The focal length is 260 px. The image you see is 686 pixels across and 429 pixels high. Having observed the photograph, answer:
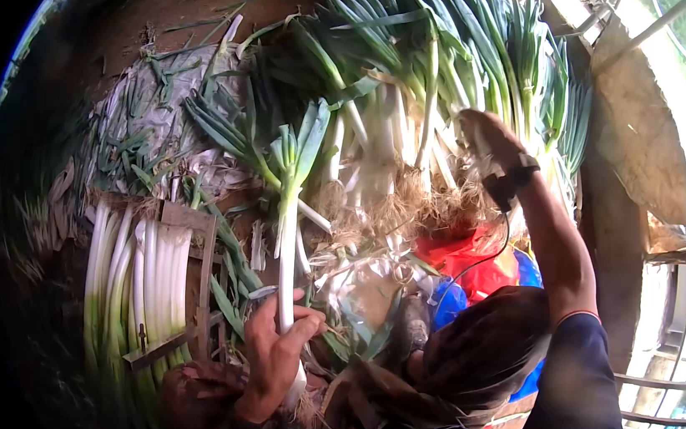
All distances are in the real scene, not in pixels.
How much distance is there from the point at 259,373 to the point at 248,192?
58.9 cm

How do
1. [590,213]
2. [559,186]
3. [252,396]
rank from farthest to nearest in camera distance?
[590,213]
[559,186]
[252,396]

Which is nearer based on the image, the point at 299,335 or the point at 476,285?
the point at 299,335

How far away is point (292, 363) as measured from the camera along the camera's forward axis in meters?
0.238

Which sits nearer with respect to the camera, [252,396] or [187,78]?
[252,396]

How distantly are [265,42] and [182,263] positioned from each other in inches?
33.93

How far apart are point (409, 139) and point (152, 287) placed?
67.0 cm

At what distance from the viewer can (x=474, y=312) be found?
0.330m

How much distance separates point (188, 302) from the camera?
693mm

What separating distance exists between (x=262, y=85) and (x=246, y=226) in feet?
1.503

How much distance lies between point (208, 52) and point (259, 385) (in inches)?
46.14

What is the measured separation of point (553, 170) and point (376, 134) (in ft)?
1.700

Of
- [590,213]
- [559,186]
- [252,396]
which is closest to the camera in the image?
[252,396]

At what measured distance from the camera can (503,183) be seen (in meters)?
0.358

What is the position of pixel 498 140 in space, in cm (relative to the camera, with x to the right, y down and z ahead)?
(25.5, -12.5, 35.7)

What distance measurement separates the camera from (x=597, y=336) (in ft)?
0.469

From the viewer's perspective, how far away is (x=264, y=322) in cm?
26.5

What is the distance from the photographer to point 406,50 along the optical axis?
0.553 meters

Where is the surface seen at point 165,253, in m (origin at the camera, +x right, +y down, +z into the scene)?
(-0.374, 0.081, 0.439)

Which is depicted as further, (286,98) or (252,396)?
(286,98)

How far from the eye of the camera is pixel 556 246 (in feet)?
0.809

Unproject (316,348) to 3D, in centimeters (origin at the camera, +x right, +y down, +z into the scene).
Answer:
(-8.4, 38.5, 66.8)

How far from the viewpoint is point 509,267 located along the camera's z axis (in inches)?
23.88
